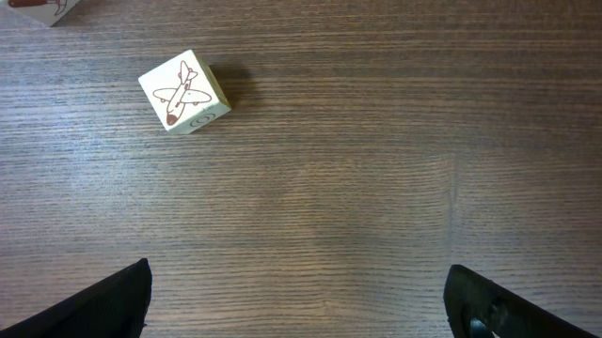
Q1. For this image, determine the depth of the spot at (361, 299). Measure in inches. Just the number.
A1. 7.3

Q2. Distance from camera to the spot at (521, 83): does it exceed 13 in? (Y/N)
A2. N.

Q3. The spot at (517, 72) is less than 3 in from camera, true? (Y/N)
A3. N.

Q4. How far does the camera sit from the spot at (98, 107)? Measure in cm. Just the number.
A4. 17.7

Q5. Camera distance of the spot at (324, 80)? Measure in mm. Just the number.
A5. 177

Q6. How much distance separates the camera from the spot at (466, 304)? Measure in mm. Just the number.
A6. 83

